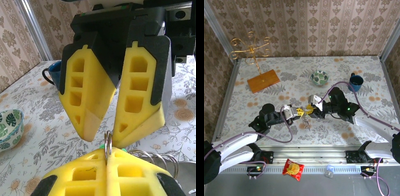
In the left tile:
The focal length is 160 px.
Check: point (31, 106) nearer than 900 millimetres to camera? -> Yes.
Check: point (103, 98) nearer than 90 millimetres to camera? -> No.
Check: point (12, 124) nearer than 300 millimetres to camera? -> No.
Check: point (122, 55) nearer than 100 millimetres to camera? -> No.
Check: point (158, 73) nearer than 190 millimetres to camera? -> Yes.
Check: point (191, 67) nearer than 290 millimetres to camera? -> No.
